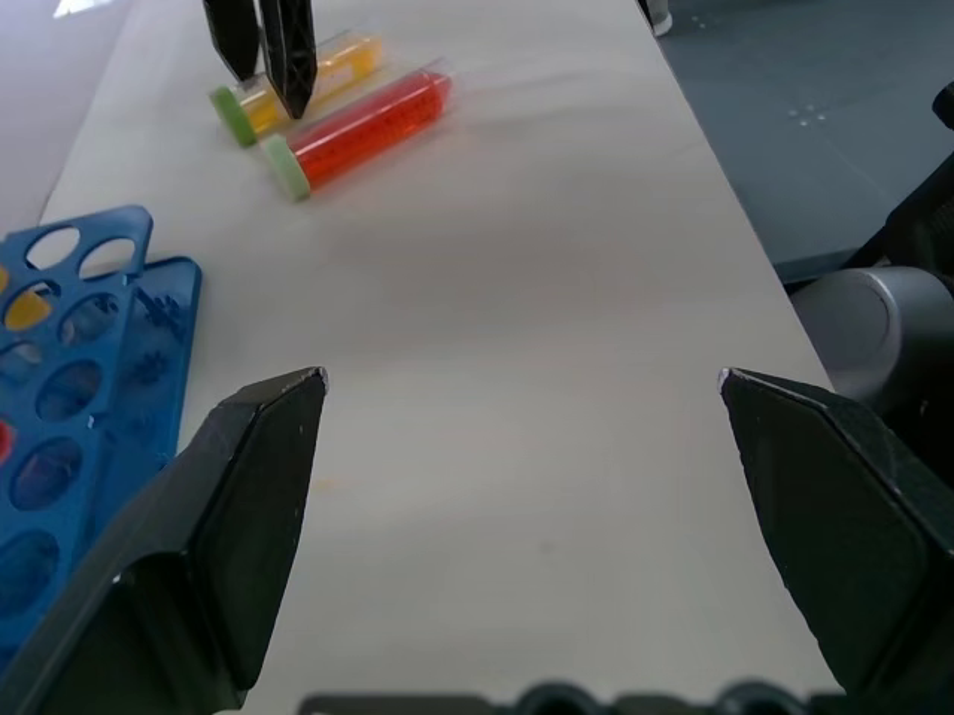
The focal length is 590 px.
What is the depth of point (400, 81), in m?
0.33
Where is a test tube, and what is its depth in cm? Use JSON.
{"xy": [352, 134], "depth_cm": 31.6}
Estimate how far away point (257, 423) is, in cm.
7.4
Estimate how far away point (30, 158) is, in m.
0.41
